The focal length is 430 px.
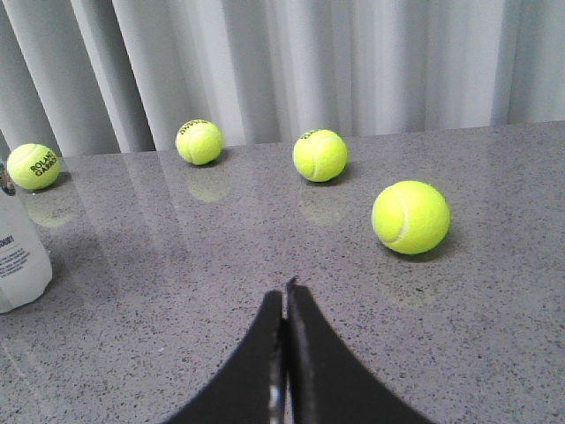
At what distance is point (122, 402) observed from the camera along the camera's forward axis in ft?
0.995

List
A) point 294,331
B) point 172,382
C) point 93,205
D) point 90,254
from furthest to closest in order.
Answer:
point 93,205, point 90,254, point 172,382, point 294,331

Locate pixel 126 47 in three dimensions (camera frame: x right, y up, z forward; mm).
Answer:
(-232, 234, 665)

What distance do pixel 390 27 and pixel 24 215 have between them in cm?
50.5

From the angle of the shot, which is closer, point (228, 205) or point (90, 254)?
point (90, 254)

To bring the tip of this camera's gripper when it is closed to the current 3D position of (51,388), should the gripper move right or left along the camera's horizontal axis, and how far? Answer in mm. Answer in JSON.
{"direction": "left", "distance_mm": 171}

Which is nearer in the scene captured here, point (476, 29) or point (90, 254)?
point (90, 254)

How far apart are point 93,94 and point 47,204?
9.13 inches

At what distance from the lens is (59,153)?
80.5 cm

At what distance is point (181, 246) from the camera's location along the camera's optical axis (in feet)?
1.524

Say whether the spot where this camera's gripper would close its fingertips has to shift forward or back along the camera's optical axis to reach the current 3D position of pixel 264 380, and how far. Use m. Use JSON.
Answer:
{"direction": "back", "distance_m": 0.044}

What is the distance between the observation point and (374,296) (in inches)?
14.10

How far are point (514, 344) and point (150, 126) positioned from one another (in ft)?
2.029

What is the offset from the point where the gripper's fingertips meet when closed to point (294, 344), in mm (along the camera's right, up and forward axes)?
(0, 3, -28)

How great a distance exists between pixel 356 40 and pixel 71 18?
1.445ft

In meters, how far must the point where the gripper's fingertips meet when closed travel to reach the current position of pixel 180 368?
0.236

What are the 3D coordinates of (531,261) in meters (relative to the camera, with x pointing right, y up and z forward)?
(0.213, -0.051, 0.370)

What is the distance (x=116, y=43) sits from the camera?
2.244 feet

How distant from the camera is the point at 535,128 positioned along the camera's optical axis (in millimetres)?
605

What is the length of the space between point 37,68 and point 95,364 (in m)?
0.550

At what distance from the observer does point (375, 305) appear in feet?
1.146

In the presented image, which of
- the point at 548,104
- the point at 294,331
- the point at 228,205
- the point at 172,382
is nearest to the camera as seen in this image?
the point at 294,331

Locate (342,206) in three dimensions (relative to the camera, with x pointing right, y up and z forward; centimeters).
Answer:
(7.2, -0.5, 49.2)

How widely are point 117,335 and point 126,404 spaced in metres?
0.072

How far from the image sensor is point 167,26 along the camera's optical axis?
0.669 meters

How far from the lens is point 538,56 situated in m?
0.607

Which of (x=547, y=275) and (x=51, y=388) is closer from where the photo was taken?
(x=51, y=388)
